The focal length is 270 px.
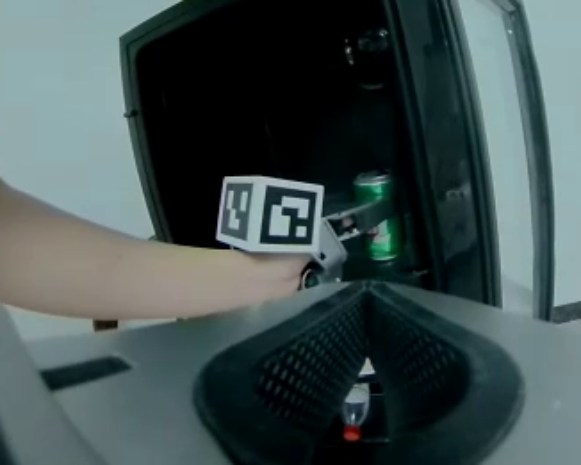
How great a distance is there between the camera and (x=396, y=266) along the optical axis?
0.337 metres

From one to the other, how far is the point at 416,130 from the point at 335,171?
14.79 inches

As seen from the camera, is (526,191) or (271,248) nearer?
(271,248)

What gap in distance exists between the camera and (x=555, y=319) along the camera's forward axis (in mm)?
693

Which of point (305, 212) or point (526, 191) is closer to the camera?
point (305, 212)

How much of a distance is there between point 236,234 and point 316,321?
0.180 metres

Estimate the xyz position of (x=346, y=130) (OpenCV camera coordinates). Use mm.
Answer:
(107, -202, 510)

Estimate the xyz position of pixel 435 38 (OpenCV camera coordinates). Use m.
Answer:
(0.094, -0.131, 0.133)

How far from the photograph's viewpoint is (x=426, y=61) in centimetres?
14.7

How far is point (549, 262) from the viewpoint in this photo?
1.314ft

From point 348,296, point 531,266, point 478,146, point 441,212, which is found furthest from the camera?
point 531,266

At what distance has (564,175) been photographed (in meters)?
0.501

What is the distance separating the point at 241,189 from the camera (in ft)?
0.836

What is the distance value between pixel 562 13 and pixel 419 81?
2.486ft

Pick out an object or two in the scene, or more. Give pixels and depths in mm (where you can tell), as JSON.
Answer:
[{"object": "fridge door", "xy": [457, 125], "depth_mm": 154}, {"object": "bare forearm", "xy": [73, 239]}, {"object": "black fridge", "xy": [252, 91]}]

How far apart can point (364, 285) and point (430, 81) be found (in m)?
0.151

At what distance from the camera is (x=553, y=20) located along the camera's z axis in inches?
13.19

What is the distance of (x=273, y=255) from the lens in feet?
0.868
